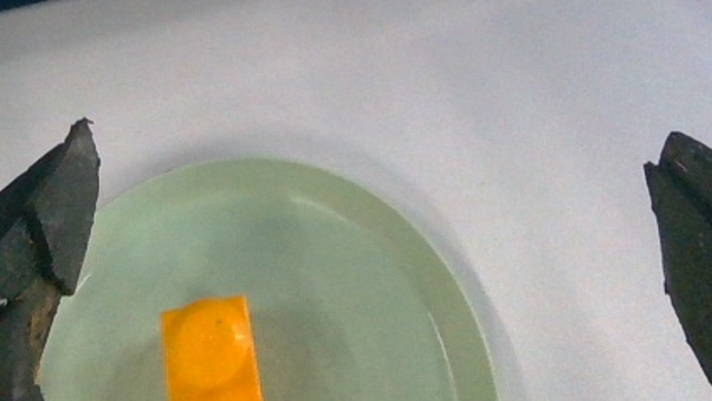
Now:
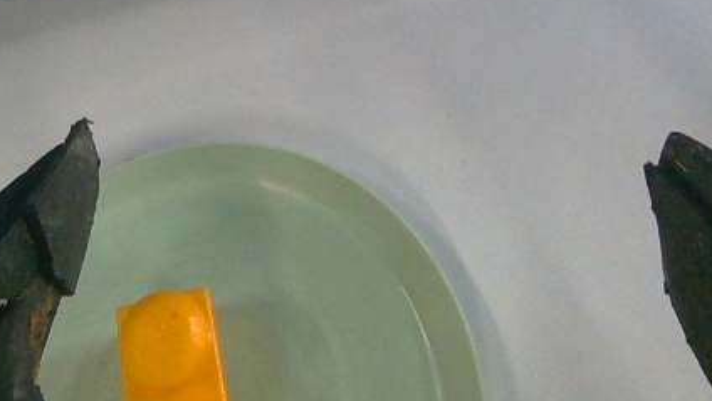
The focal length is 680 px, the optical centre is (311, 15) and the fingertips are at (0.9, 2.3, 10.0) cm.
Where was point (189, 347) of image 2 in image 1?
[232, 351]
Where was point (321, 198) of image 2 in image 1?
[346, 212]
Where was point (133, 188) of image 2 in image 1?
[168, 199]
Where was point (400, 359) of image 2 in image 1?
[419, 367]
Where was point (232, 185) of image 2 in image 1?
[263, 198]
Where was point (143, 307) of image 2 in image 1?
[189, 313]
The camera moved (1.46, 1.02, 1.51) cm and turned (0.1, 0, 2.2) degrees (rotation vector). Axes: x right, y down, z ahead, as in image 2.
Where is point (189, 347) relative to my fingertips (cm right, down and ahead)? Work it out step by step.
Same point in image 1: (232, 351)
Lens distortion: small
With the camera's turn undone = (232, 351) rotated by (-0.1, 0, -2.2) degrees = (245, 355)
Parallax in x = 245 - 189 = 56 px
Pixels from centre = 245 - 311 = -66 px
Depth = (focal length * move right - pixels from centre * move ahead) / parallax = (680 * 1.46 - (-66) * 1.51) / 56 = (992.8 - (-99.66)) / 56 = 1092.46 / 56 = 19.5 cm
Right of the camera = (x - centre x) * depth / focal length = (189 - 311) * 19.5 / 680 = -3.5 cm
Down from the camera = (y - centre y) * depth / focal length = (347 - 15) * 19.5 / 680 = 9.5 cm
From the fingertips = (right, down, depth) - fingertips = (-3.5, 9.5, 19.5) - (0.9, 2.3, 10.0) = (-4.4, 7.2, 9.5) cm
If I closed now, would that point be between the fingertips? no
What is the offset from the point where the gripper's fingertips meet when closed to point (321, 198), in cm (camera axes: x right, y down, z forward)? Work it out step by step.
Same point in image 1: (346, 212)
Lens distortion: small
With the camera's turn undone = (346, 212) rotated by (-0.1, 0, -2.2) degrees = (354, 212)
Parallax in x = 354 - 321 = 33 px
Pixels from centre = 354 - 311 = 43 px
Depth = (focal length * move right - pixels from centre * move ahead) / parallax = (680 * 1.46 - 43 * 1.51) / 33 = (992.8 - 64.93) / 33 = 927.87 / 33 = 28.1 cm
Right of the camera = (x - centre x) * depth / focal length = (321 - 311) * 28.1 / 680 = 0.4 cm
Down from the camera = (y - centre y) * depth / focal length = (198 - 15) * 28.1 / 680 = 7.6 cm
From the fingertips = (right, down, depth) - fingertips = (0.4, 7.6, 28.1) - (0.9, 2.3, 10.0) = (-0.5, 5.3, 18.1) cm
If I closed now, would that point be between the fingertips? no
